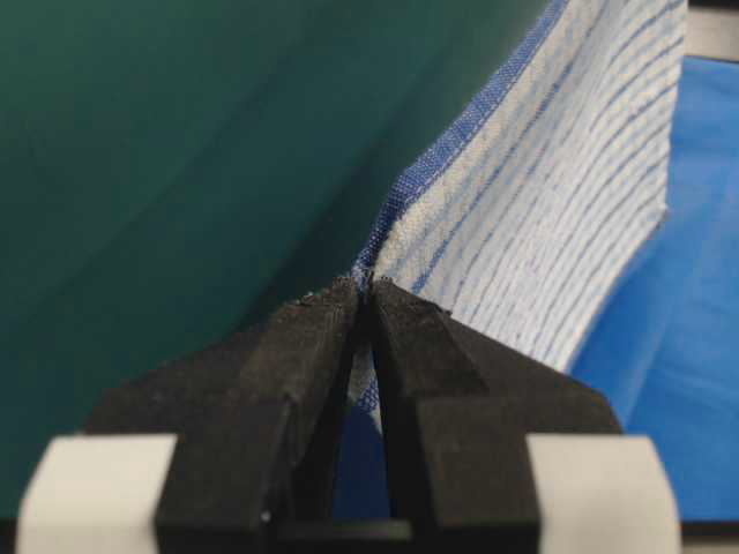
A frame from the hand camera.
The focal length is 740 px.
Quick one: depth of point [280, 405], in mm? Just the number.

92

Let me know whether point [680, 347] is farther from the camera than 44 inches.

no

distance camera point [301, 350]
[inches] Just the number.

4.4

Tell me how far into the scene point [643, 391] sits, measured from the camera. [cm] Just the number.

43.5

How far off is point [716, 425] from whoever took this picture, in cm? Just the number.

41.1

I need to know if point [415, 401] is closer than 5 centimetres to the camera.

no

